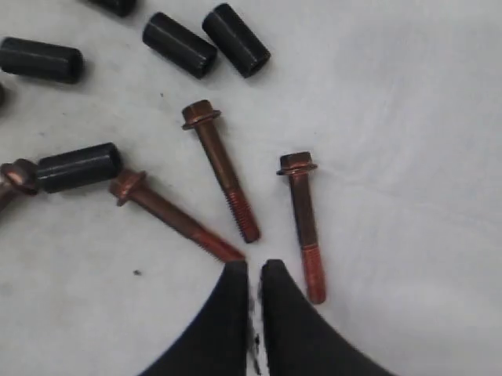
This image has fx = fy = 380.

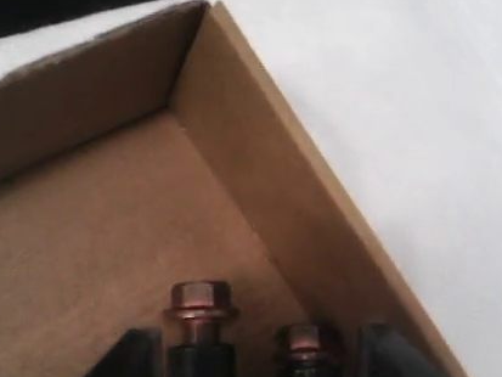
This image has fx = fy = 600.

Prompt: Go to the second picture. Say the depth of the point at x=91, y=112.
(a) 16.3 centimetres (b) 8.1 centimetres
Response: (a) 16.3 centimetres

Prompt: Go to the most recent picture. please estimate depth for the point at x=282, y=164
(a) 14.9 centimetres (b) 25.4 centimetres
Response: (a) 14.9 centimetres

